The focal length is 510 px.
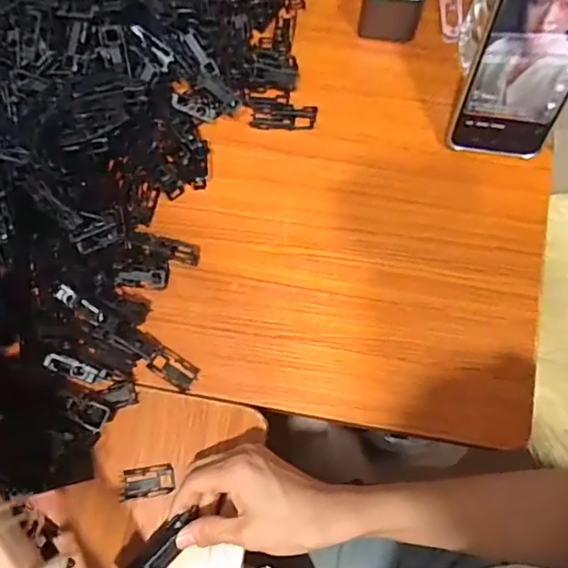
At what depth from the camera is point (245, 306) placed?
428 millimetres

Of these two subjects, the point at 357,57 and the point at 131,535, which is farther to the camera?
the point at 357,57

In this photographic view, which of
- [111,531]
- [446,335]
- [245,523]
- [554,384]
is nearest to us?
[245,523]

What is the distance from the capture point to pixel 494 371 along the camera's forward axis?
40.6cm

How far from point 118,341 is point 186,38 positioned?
0.886 feet

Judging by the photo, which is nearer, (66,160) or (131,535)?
(131,535)

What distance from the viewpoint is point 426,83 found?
49.7 centimetres

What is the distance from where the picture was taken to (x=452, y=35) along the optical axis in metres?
0.501

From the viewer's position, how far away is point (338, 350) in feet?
1.349

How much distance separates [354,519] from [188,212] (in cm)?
28.6

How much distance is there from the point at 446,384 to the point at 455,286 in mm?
85

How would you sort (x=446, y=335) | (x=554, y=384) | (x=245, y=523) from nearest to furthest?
(x=245, y=523), (x=446, y=335), (x=554, y=384)

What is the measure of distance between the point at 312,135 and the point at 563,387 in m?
0.580

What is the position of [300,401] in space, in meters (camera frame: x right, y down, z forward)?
(0.013, 0.095, 0.405)

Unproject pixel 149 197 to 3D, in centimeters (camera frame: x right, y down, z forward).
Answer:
(-11.7, -7.3, 45.5)

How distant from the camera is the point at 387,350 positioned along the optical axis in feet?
1.354

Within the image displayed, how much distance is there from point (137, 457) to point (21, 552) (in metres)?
0.128

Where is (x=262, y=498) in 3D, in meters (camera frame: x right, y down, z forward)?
(-0.014, 0.140, 0.320)

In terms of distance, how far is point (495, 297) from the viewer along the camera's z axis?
429 mm

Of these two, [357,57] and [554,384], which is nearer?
[357,57]

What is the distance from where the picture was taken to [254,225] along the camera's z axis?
456 mm

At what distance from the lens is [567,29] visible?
1.258 feet
